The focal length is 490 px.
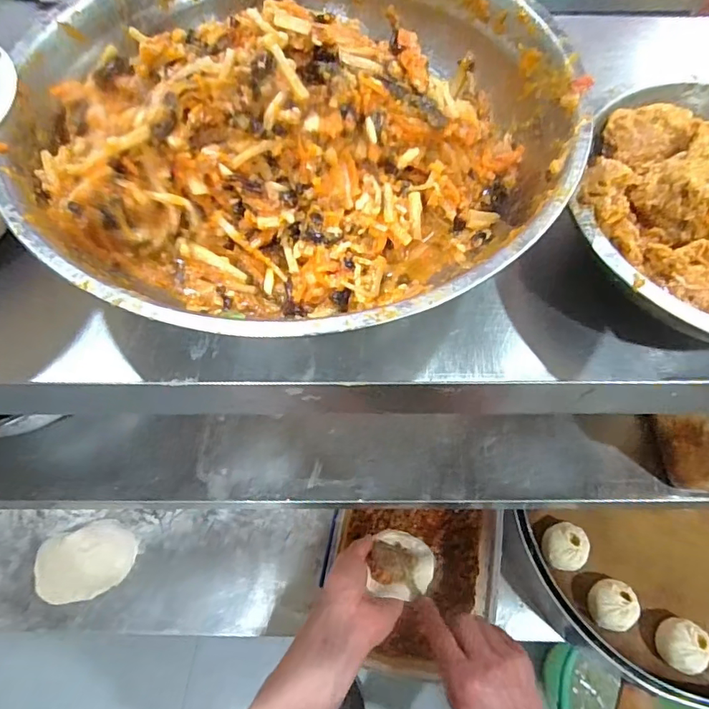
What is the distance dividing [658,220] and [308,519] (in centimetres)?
62.7

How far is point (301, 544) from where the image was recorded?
0.720m

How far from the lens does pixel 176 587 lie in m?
0.684

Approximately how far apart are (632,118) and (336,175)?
147 millimetres

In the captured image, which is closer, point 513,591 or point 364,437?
point 364,437

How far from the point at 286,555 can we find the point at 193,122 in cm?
63.1

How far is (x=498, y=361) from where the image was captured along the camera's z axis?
0.226 metres

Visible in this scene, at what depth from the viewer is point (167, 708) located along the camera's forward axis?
4.001ft

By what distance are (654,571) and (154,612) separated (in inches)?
26.61

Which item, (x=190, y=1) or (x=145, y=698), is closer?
(x=190, y=1)

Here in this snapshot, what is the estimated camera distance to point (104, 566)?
681mm

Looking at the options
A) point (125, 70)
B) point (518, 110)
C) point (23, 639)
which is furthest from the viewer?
point (23, 639)

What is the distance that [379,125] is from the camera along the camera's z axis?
237 mm

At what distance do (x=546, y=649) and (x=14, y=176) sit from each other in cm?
134.6

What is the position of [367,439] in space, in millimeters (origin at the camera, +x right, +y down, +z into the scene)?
(14, 85, 484)

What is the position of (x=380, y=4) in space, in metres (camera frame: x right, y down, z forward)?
(0.016, -0.200, 0.283)

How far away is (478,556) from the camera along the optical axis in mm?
663

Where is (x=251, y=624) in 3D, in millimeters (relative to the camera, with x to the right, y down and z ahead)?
(-134, 357, 648)

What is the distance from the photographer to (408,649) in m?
0.604

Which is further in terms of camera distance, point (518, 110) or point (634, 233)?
point (518, 110)

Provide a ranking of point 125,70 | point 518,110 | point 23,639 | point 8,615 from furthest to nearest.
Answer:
point 23,639 > point 8,615 > point 518,110 > point 125,70

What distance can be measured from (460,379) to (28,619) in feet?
2.344

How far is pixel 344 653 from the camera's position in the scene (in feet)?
1.424
